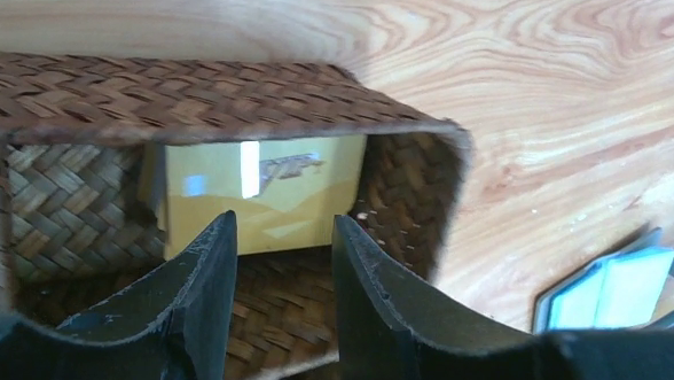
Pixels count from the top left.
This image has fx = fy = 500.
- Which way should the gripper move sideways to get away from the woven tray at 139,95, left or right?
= right
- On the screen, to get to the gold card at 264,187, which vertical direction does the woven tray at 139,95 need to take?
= down
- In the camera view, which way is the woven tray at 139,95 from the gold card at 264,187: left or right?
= left
